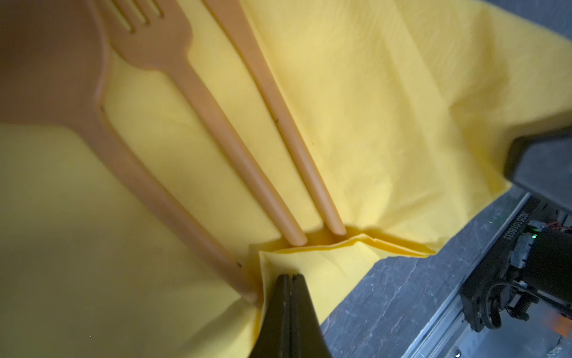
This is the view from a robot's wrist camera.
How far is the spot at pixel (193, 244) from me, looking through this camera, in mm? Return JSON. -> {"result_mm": 78}
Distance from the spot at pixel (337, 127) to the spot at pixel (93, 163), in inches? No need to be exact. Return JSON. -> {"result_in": 4}
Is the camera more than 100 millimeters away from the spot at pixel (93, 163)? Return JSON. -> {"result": false}
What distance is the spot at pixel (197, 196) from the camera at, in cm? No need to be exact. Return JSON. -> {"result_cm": 8}
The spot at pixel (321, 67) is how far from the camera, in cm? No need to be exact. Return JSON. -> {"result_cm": 9}
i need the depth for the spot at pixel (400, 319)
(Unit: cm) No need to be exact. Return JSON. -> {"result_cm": 16}
